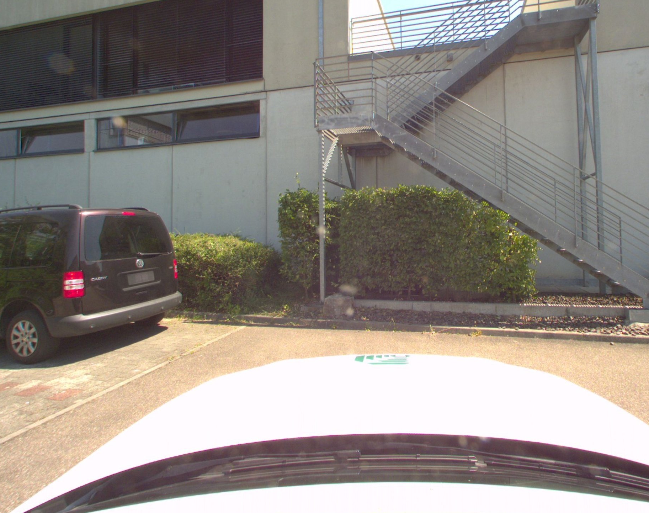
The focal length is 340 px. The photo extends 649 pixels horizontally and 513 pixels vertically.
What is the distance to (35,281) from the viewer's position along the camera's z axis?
15.1 feet

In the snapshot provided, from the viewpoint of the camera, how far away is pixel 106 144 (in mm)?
11323

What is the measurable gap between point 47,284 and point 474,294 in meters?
6.11

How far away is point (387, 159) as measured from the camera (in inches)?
305

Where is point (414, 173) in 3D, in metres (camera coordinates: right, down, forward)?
(2.10, -1.88, 7.57)

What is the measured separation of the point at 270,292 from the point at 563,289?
565 centimetres

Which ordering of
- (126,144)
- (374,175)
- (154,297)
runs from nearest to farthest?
(154,297)
(374,175)
(126,144)

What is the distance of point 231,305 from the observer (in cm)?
629

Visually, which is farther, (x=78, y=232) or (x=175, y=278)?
(x=175, y=278)

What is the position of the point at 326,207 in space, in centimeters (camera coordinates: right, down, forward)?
(8, -90, 637)

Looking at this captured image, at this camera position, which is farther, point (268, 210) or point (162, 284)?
point (268, 210)

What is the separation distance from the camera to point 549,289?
238 inches

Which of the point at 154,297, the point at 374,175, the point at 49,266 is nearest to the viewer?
the point at 49,266

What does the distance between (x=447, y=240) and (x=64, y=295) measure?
5.02 metres

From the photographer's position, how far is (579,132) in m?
6.06

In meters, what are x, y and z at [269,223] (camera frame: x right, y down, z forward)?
(-1.33, -0.86, 9.03)

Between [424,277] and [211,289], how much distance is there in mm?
3889

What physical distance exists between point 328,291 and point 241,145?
4765 mm

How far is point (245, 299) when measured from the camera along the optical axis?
6.49m

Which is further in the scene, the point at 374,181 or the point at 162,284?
the point at 374,181

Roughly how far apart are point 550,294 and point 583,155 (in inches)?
117

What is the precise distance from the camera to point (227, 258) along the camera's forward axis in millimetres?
6563

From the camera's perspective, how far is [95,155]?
10944 millimetres
